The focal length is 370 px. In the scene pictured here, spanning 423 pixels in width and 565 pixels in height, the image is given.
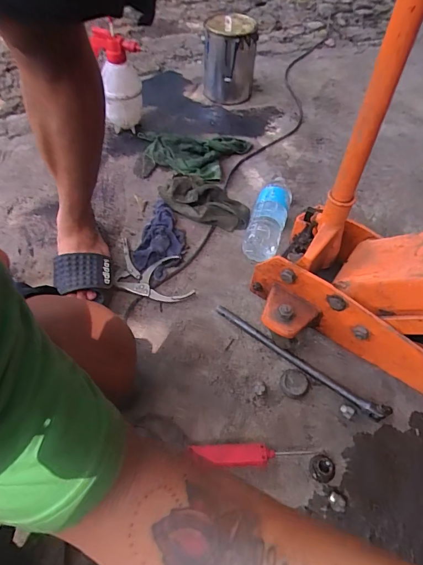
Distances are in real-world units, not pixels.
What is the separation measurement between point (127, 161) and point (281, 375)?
0.710 m

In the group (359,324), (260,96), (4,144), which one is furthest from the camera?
(260,96)

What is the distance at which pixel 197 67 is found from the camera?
1383 millimetres

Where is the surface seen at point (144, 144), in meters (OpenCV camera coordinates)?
(-0.194, -0.402, 1.084)

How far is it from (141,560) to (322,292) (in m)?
0.501

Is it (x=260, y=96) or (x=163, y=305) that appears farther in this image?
(x=260, y=96)

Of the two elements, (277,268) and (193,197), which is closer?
(277,268)

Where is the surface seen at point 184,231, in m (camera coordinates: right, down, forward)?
(-0.064, -0.119, 0.875)

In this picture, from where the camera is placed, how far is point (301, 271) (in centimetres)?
64.3

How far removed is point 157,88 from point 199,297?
31.68 inches

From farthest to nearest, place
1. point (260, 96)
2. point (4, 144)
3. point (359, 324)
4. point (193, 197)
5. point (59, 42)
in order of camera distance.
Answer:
point (260, 96)
point (4, 144)
point (193, 197)
point (359, 324)
point (59, 42)

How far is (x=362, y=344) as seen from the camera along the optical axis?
67.5cm

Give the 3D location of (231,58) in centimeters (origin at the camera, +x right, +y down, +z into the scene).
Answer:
(5.9, -67.0, 111.4)

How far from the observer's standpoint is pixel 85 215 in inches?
29.73

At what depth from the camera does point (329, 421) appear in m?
0.647

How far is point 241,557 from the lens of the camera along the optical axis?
0.214 m

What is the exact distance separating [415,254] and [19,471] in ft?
1.894

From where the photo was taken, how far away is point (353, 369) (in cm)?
71.3

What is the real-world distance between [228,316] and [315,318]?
0.171 m

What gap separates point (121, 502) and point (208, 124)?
112.6 cm

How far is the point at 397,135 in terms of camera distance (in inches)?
46.64

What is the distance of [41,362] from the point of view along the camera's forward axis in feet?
0.692

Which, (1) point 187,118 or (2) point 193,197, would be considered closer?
(2) point 193,197
